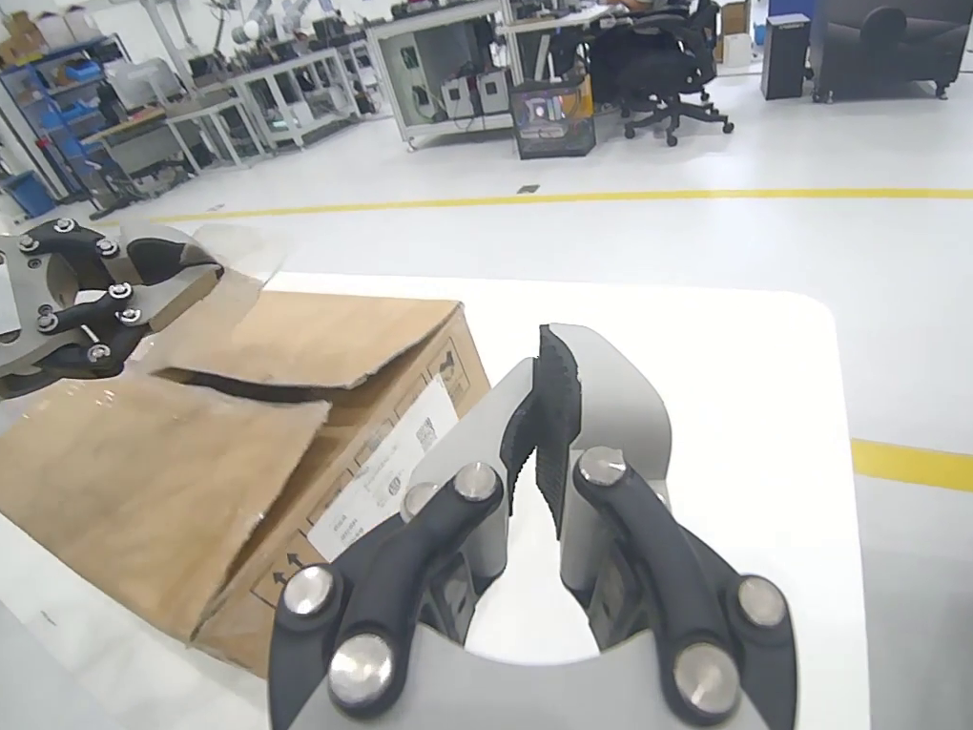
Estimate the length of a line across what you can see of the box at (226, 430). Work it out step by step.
Real span ≈ 23.1 cm
Opposite edges: (100, 589), (334, 296)
Span in the image = √((334 − 100)² + (589 − 296)²) = 375 px
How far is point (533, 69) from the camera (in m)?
2.98
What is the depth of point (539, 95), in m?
2.73
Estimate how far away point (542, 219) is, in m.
2.22
